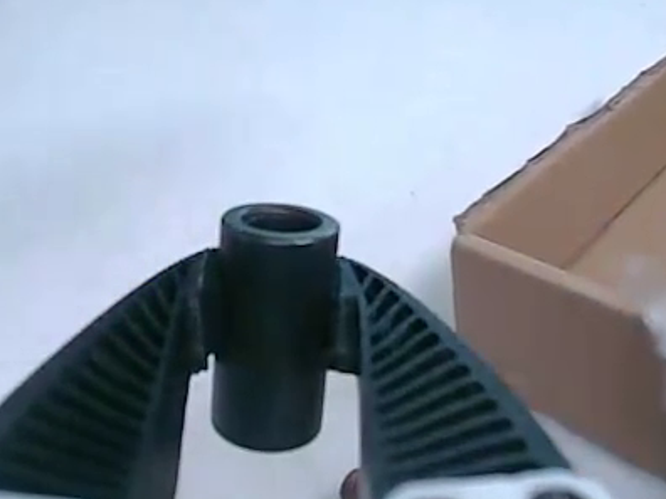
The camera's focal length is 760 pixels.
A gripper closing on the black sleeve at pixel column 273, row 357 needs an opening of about 2.0 centimetres.
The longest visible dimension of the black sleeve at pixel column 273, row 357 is 3.8 centimetres.
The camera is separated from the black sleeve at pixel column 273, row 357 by 11.3 centimetres.
